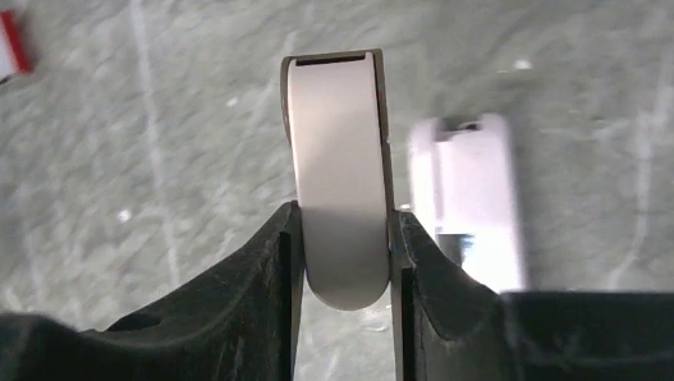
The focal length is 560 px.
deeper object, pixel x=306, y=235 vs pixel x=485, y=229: pixel x=485, y=229
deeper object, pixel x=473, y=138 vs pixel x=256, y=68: pixel x=256, y=68
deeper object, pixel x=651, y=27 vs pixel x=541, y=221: pixel x=541, y=221
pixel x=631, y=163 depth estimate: 20.7 centimeters
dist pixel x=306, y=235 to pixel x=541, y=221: 12.5 centimeters
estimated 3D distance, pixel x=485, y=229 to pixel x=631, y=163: 6.3 centimeters
